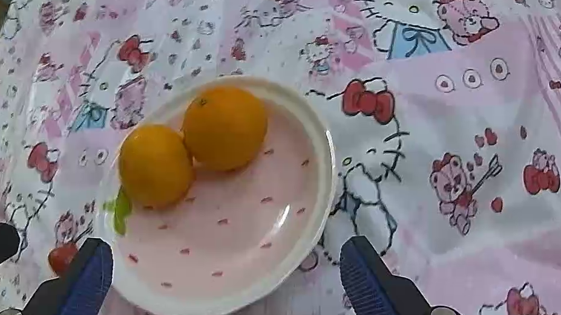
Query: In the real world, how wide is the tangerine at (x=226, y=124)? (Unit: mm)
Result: 63 millimetres
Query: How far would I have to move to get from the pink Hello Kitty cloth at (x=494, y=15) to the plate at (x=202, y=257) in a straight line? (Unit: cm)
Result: 29.4 centimetres
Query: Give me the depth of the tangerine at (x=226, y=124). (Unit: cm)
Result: 26.3 centimetres
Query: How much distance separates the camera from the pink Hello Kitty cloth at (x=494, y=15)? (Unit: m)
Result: 0.221 metres
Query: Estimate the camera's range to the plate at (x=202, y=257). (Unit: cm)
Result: 26.5 centimetres
